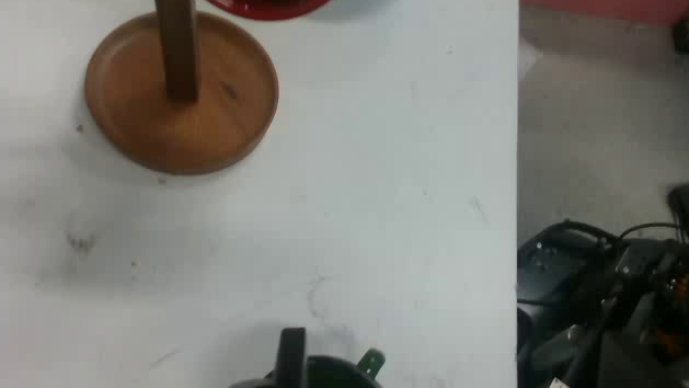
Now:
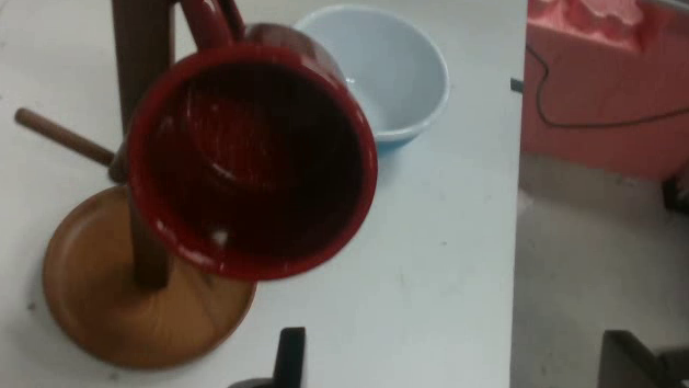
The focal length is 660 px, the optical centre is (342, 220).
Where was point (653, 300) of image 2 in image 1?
[664, 141]
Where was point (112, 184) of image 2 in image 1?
[134, 19]
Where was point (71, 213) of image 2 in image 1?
[102, 42]
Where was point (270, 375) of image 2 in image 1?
[298, 174]
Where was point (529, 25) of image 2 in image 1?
out of view
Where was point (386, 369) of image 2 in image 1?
[402, 165]
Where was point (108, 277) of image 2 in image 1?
[144, 96]
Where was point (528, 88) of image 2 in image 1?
out of view
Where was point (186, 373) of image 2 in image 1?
[225, 175]
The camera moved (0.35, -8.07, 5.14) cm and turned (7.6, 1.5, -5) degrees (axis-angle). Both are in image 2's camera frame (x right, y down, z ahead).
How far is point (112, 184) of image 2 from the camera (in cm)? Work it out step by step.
Match in image 1: (134, 19)
Lens distortion: small
With the camera's turn undone = (134, 19) rotated by (-7.6, -1.5, 5) degrees = (136, 93)
Shift in y = 93 − 184 = -91 px
Pixels from centre = 93 − 220 = -127 px
Depth = (focal length × move down − pixels from centre × move ahead) / shift = (660 × (-8.07) − (-127) × 5.14) / (-91) = (-5326.2 − (-652.78)) / (-91) = -4673.42 / (-91) = 51.4 cm
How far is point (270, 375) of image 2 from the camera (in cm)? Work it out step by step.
Match in image 1: (298, 174)
Lens distortion: small
With the camera's turn undone = (298, 174) rotated by (-7.6, -1.5, 5) degrees = (281, 257)
Shift in y = 257 − 375 = -118 px
Pixels from centre = 257 − 220 = 37 px
Depth = (focal length × move down − pixels from centre × move ahead) / shift = (660 × (-8.07) − 37 × 5.14) / (-118) = (-5326.2 − 190.18) / (-118) = -5516.38 / (-118) = 46.7 cm
